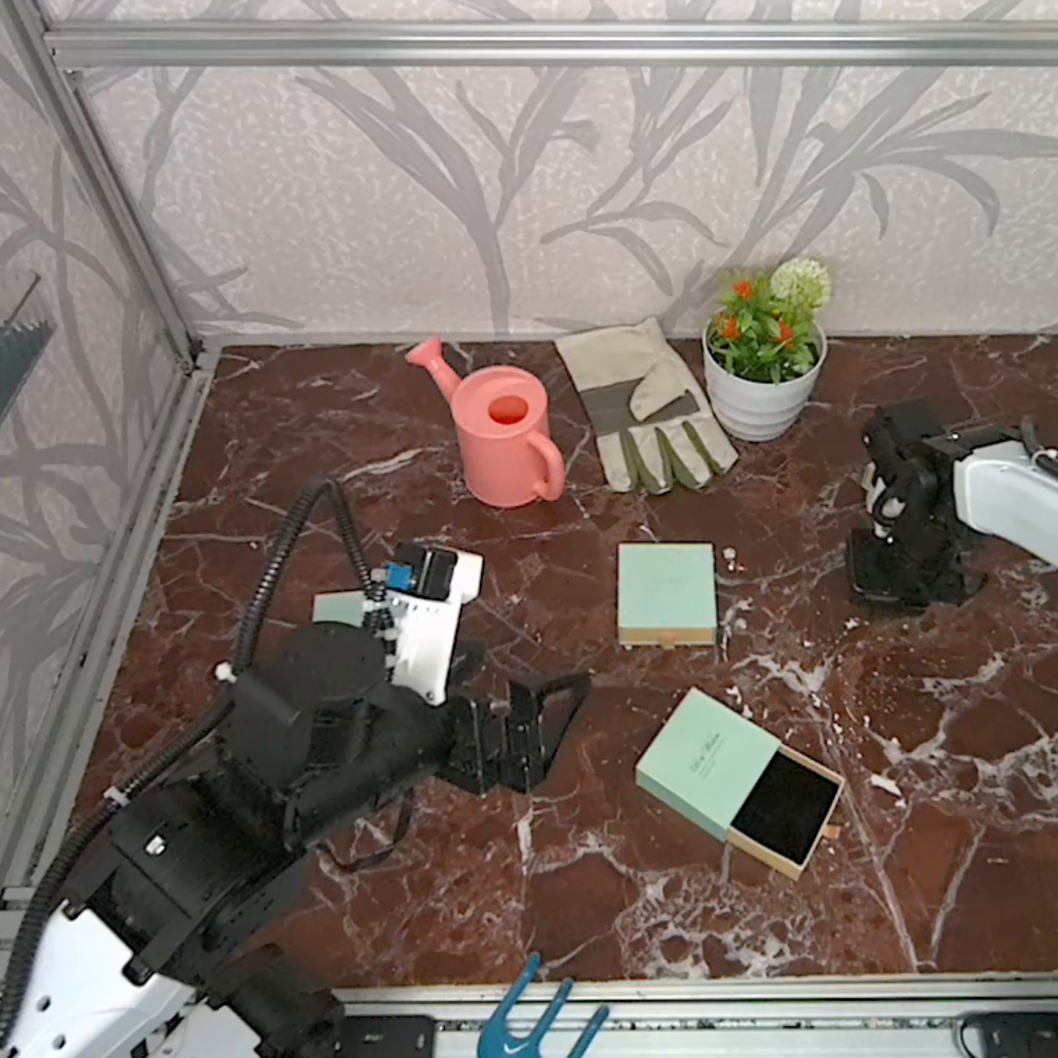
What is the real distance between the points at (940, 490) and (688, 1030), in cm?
45.5
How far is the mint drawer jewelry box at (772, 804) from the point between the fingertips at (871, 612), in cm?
23.2
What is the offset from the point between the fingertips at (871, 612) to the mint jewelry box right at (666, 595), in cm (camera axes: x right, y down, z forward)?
-19.9, -1.9, -1.6
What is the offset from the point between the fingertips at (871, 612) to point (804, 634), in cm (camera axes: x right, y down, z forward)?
-6.6, 2.0, -0.6
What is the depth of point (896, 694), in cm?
95.0
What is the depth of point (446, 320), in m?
1.26
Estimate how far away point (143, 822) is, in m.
0.50
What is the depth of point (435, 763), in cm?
59.9
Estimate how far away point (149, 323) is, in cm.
120.3
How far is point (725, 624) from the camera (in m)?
0.99
